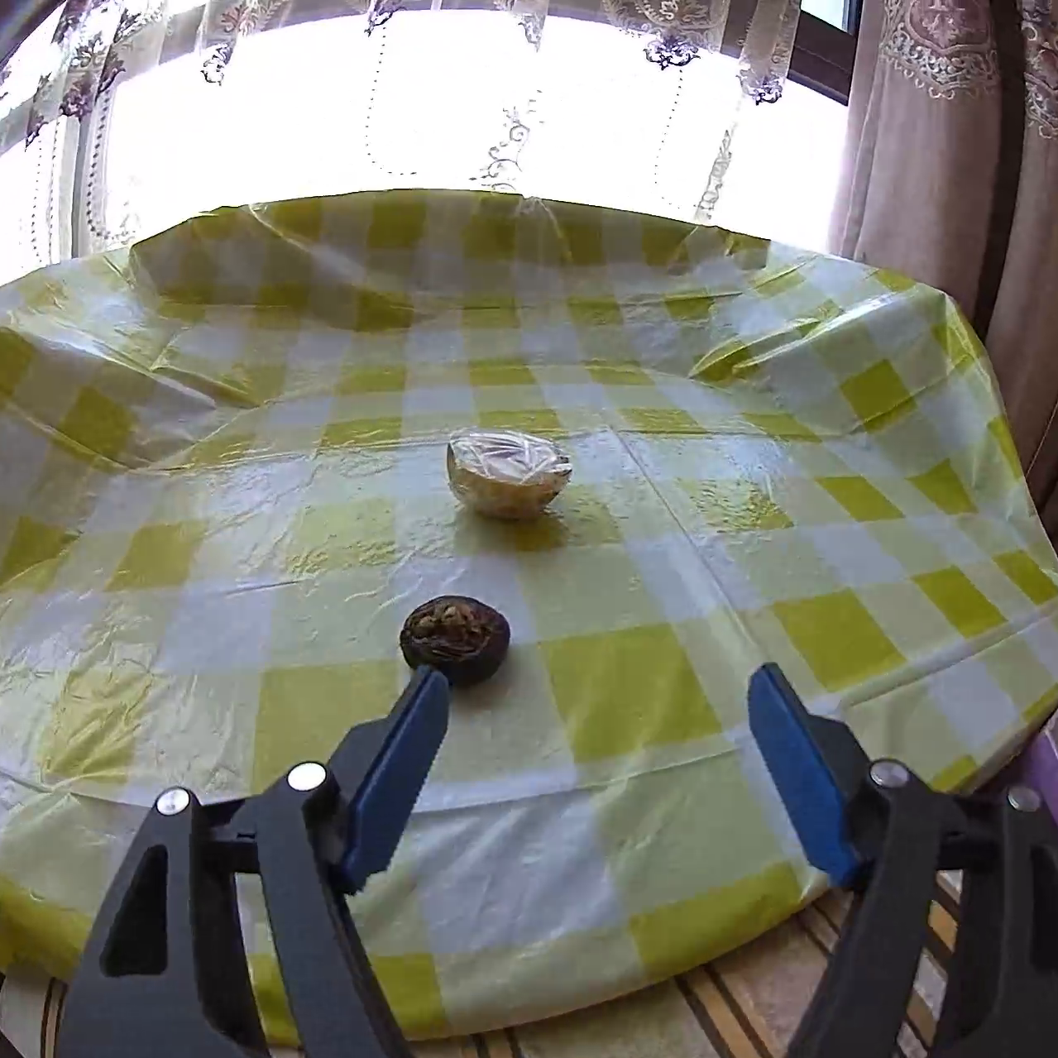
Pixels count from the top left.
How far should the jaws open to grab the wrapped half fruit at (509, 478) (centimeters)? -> Approximately 6.0 centimeters.
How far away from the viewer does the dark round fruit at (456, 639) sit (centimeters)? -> Approximately 17.2 centimeters.
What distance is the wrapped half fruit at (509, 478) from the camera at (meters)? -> Approximately 0.236 meters.
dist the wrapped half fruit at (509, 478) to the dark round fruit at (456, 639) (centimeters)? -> Approximately 9.1 centimeters.
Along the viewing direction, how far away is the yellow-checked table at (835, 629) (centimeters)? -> Approximately 22.7 centimeters.
